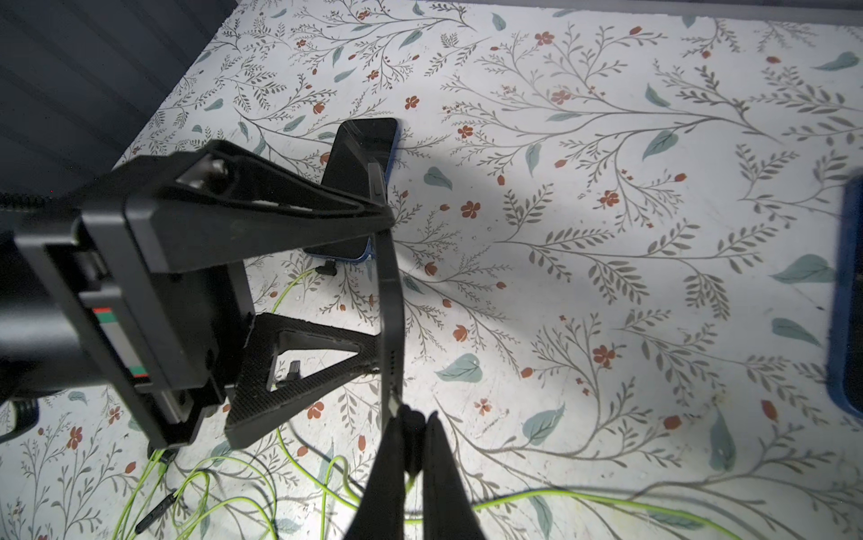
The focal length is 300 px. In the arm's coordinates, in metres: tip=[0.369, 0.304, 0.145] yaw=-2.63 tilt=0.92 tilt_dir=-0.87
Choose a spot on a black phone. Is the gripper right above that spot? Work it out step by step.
Black phone: at (366, 137)
Where the gripper would land: (419, 437)
Gap right in the picture: about -0.082 m
Gap up in the picture: about 0.244 m
Picture right, in the arm's axes = (cos(yaw), sin(yaw)) = (cos(-2.63), sin(-2.63)) = (-0.872, -0.490)
Picture up, in the arm's axes = (-sin(yaw), cos(yaw)) = (0.490, -0.872)
Move = gap right * picture right + gap up * picture up = -0.082 * (-0.872, -0.490) + 0.244 * (0.490, -0.872) = (0.191, -0.173) m
Goal = tip + move = (0.369, 0.304) + (0.191, -0.173) = (0.560, 0.131) m
Length of the move = sqrt(0.191^2 + (-0.173)^2) = 0.258 m
Lined up (within 0.02 m)? 0.258 >= 0.02, so no
